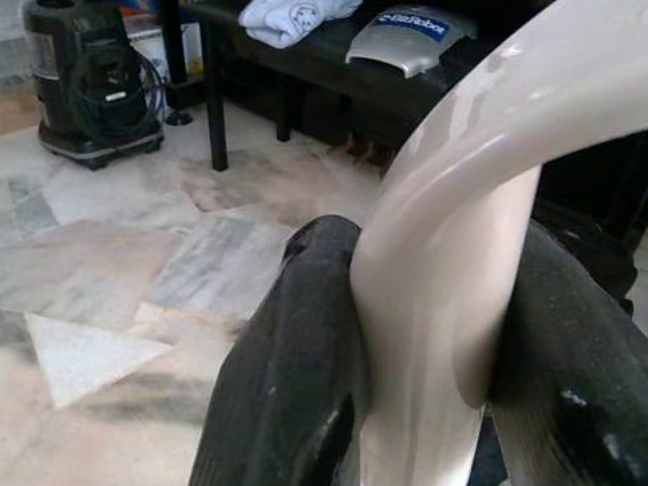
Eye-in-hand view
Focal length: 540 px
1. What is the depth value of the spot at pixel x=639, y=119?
0.065 m
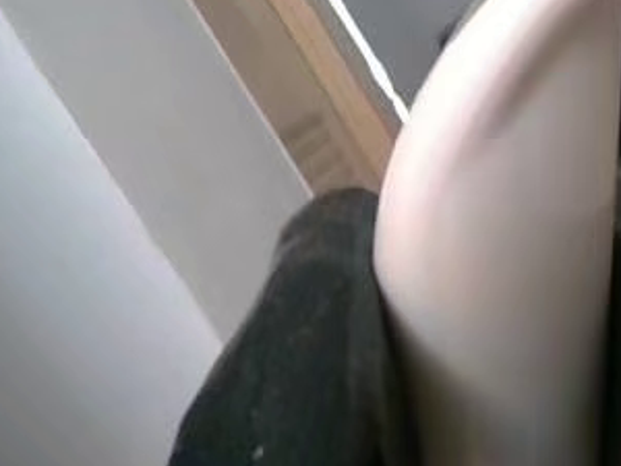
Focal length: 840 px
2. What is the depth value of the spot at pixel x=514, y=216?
0.062 m
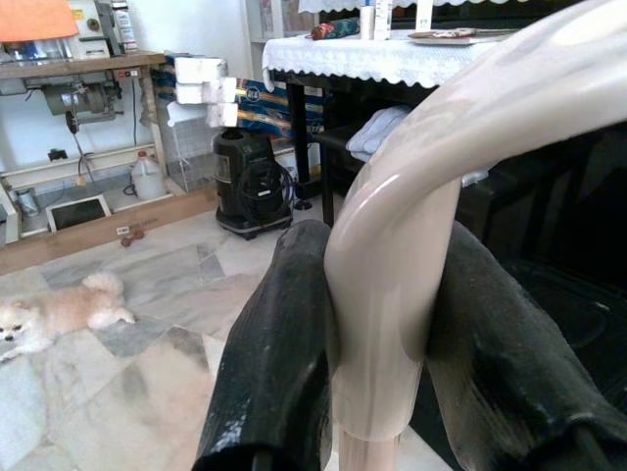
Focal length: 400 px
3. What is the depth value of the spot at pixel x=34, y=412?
0.953 m
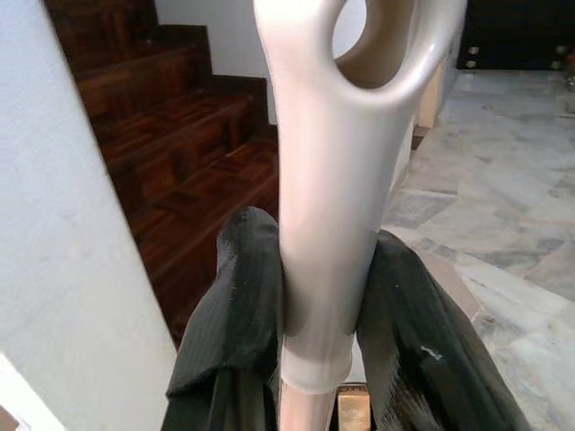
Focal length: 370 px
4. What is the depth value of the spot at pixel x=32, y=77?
0.272 m
